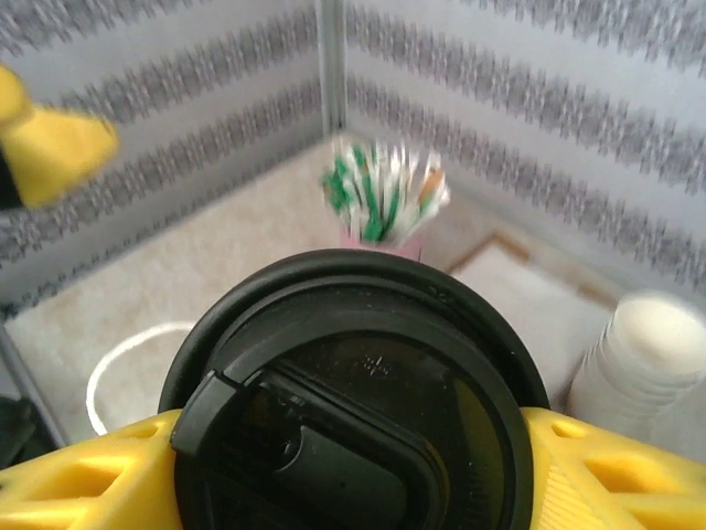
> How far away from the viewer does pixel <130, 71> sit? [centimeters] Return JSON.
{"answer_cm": 63.8}
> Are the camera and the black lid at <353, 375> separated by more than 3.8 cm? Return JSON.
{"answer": true}
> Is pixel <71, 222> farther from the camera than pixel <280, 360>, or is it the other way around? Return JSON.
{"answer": "pixel <71, 222>"}
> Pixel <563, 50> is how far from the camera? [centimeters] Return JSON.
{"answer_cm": 58.2}
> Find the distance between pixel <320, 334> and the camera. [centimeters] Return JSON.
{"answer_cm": 7.8}
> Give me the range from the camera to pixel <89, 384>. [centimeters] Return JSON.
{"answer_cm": 57.3}
